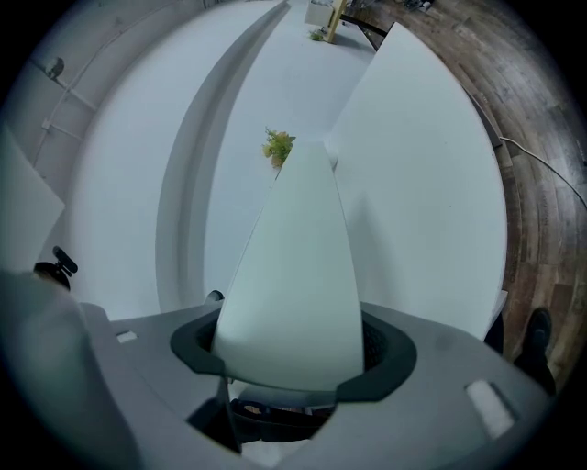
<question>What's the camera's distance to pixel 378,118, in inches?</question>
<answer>10.6 in</answer>
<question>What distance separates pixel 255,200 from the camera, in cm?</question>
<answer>62.9 cm</answer>
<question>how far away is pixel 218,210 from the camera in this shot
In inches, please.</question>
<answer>24.0 in</answer>
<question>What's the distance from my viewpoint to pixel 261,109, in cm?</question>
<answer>62.6 cm</answer>
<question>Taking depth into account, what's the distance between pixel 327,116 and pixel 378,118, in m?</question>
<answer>0.557 m</answer>
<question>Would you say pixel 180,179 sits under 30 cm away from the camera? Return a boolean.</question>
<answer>false</answer>
